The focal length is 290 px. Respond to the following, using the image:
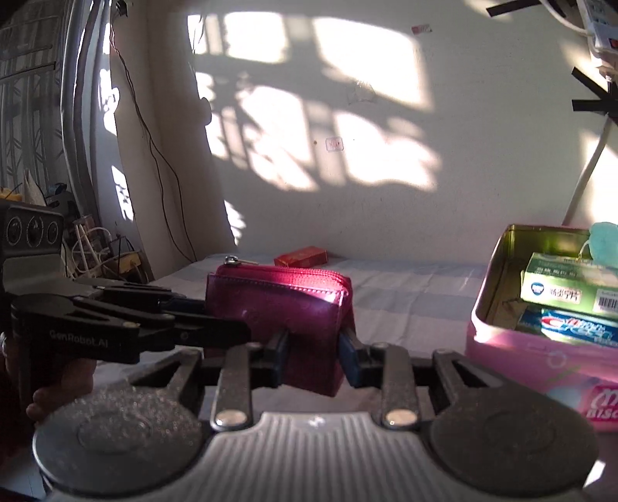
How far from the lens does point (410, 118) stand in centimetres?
39.3

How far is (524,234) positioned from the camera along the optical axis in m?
0.346

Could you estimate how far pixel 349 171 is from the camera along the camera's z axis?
48.9 cm

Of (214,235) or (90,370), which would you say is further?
(214,235)

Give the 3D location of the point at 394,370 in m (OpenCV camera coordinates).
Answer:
(0.023, 0.030, 0.078)

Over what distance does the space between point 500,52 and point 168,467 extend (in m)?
0.515

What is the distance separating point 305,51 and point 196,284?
50.8 centimetres

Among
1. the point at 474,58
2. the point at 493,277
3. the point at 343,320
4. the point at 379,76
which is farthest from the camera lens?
the point at 379,76

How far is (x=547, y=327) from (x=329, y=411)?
196 mm

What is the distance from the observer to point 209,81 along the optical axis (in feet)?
1.834

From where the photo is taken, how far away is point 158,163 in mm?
733

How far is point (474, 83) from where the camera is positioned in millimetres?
315

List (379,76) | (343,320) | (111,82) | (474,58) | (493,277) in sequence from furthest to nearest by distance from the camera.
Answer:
1. (111,82)
2. (379,76)
3. (474,58)
4. (493,277)
5. (343,320)

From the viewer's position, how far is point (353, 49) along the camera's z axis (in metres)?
0.383

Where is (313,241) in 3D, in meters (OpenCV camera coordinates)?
(-0.007, -0.050, 0.593)

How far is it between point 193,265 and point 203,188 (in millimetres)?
211

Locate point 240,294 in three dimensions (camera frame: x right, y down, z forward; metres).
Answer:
(-0.036, 0.014, 0.134)

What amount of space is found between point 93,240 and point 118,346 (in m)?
0.979

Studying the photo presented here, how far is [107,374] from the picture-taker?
0.279 m

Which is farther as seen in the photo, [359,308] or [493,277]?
[359,308]

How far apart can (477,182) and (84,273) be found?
0.978 meters

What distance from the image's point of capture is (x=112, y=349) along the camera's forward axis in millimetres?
95

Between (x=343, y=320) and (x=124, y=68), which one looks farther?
(x=124, y=68)
